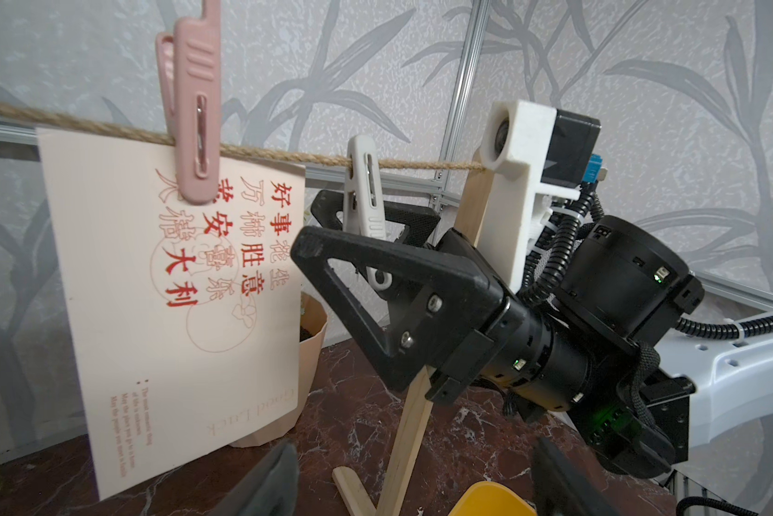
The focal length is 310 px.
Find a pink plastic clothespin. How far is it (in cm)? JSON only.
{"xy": [189, 53], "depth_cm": 10.5}
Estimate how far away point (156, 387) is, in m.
0.141
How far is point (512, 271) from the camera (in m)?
0.168
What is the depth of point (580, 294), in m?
0.190
